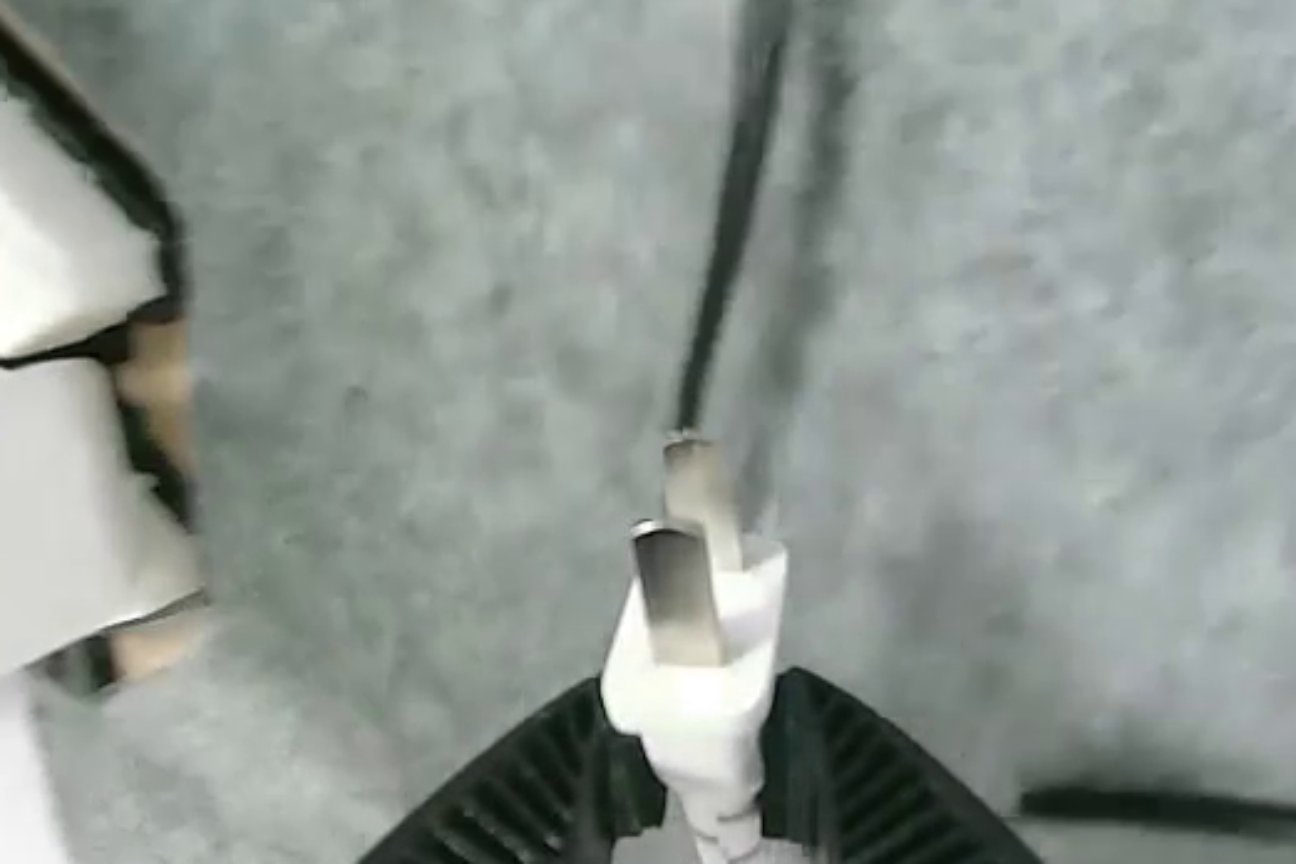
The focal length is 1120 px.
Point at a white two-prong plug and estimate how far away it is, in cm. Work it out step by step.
Location: (693, 656)
Edges: (607, 661), (776, 669)
Span in pixels = sqrt((776 - 607)**2 + (669 - 661)**2) = 169 px
Actual span ~ 1.7 cm
Distance = focal length * actual span / span in pixels = 1120 * 1.7 / 169 = 11.3 cm
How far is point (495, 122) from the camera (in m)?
0.140
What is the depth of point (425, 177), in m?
0.148
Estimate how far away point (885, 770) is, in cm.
10.8
